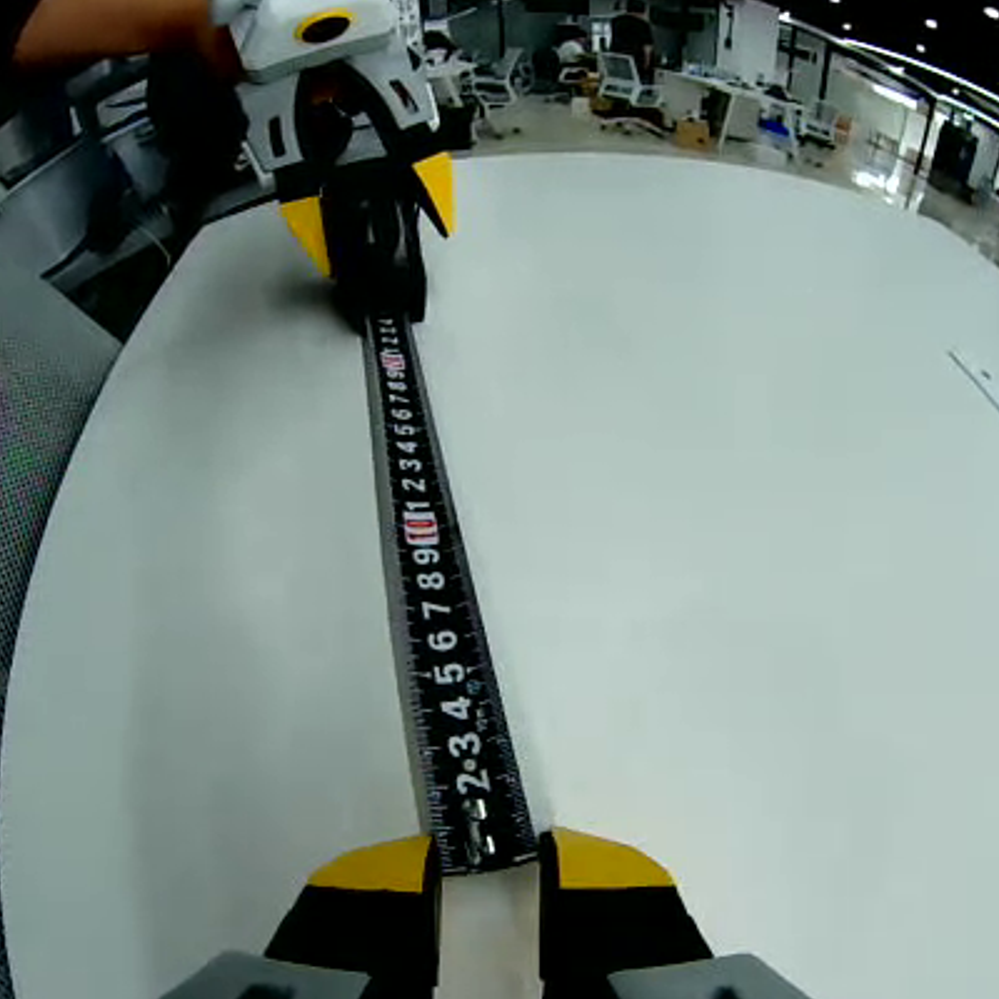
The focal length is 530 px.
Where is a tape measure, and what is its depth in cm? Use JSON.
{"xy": [478, 812], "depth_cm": 11.7}
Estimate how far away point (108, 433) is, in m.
0.225
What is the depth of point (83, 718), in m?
0.144
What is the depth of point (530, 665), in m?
0.150
